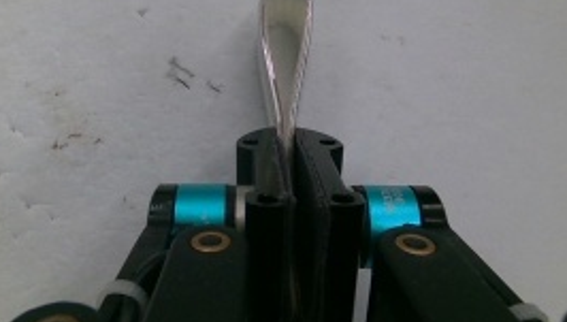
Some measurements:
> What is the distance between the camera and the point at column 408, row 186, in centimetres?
Approximately 8.5 centimetres.
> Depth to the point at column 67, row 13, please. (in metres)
Approximately 0.117 metres.
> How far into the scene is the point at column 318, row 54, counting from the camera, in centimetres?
Approximately 12.4 centimetres.
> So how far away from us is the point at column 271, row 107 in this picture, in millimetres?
Approximately 94 millimetres.
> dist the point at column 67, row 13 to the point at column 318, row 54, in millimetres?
Approximately 68 millimetres.
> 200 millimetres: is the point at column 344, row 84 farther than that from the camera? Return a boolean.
False
